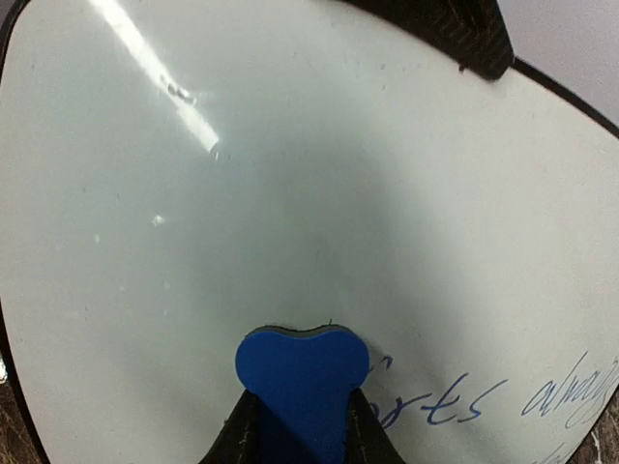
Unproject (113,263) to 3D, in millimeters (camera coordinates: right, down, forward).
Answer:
(-57, 9, 90)

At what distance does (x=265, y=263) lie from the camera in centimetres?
9.8

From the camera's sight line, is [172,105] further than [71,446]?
No

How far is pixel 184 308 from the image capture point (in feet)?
0.318

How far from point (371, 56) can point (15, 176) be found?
0.389ft

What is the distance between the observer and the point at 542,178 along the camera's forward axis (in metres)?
0.108

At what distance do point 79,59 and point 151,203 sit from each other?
0.169ft

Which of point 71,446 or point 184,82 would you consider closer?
point 184,82

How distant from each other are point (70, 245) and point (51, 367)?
2.11 inches

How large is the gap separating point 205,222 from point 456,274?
87 millimetres

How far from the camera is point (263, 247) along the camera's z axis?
0.319 feet

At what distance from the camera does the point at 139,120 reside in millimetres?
82

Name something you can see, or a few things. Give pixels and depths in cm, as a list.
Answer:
- blue eraser [303, 382]: 8.6 cm

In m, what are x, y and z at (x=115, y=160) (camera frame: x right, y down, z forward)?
(-0.053, -0.021, 0.084)

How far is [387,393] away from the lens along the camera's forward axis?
119 millimetres

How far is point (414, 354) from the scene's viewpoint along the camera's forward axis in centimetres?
11.6

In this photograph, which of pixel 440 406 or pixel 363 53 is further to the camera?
pixel 440 406

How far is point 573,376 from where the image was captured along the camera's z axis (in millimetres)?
147
